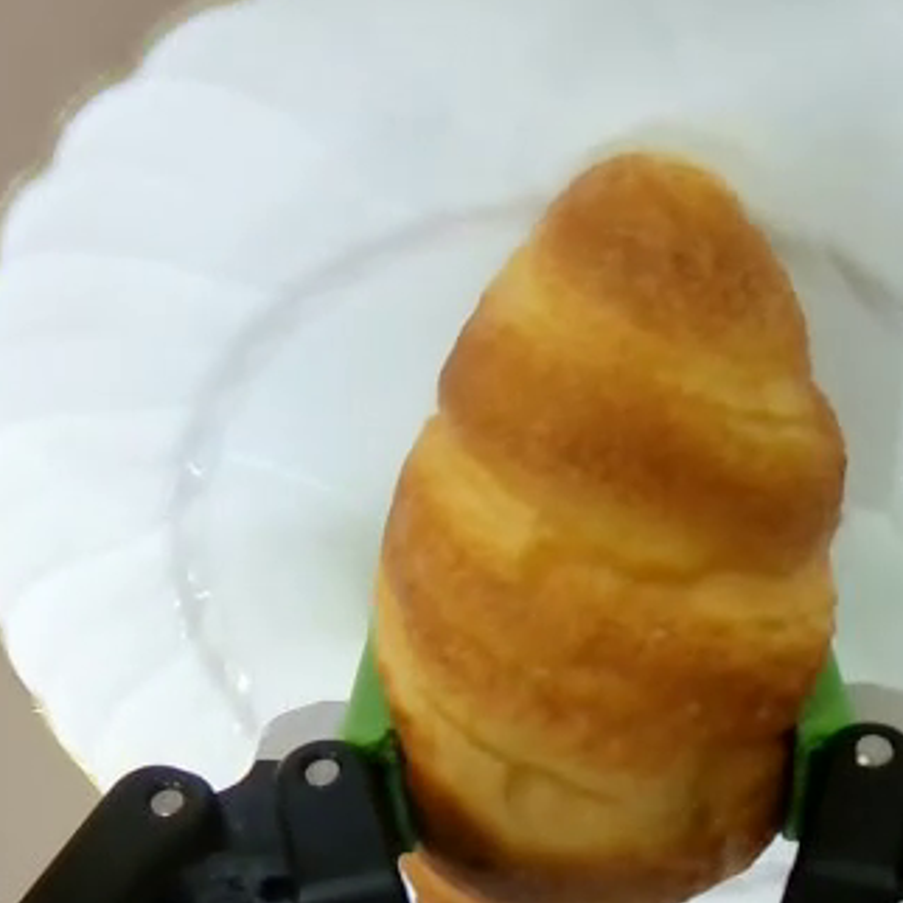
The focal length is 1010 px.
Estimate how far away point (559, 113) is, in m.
0.119
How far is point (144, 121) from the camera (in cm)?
12.4
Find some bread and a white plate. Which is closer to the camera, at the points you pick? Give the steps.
Bread: pixel (609, 548), depth ≈ 11.2 cm
White plate: pixel (155, 307), depth ≈ 13.8 cm
Compare the depths: 11.2 < 13.8
Closer: bread
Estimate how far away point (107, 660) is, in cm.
17.1
